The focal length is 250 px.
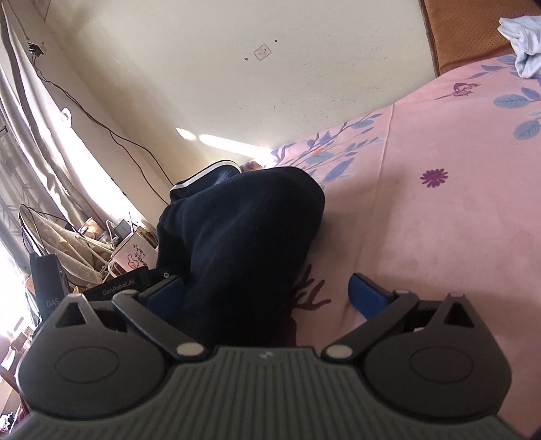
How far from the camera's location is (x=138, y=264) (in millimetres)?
490

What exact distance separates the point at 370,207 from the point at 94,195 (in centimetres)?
104.1

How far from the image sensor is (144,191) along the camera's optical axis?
78.8 centimetres

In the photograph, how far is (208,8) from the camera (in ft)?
1.264

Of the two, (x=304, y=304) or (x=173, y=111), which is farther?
(x=173, y=111)

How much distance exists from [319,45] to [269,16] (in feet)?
0.371

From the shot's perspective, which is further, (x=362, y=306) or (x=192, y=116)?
(x=192, y=116)

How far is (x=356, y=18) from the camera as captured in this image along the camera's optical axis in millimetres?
311

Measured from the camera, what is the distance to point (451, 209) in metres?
0.139

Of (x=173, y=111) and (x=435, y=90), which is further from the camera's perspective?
(x=173, y=111)

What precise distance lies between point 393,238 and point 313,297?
0.229ft

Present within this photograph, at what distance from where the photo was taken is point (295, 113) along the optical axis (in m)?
0.500

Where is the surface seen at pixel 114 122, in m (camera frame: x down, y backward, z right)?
(-0.339, -0.724, -0.539)

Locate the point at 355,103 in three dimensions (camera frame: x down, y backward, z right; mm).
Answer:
(-222, -429, 172)

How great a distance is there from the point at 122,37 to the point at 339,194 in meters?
0.726

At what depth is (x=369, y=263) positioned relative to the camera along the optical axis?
16.0 cm

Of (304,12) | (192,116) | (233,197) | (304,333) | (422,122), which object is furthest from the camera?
(192,116)

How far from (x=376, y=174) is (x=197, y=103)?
50.4 cm

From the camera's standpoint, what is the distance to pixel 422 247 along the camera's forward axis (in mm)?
137

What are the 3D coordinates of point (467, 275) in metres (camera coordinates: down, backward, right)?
(0.030, -0.100, 0.107)

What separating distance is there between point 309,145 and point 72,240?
2.607 ft

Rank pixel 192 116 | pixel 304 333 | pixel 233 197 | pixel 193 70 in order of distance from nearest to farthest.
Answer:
1. pixel 304 333
2. pixel 233 197
3. pixel 193 70
4. pixel 192 116

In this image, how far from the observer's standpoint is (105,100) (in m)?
0.676
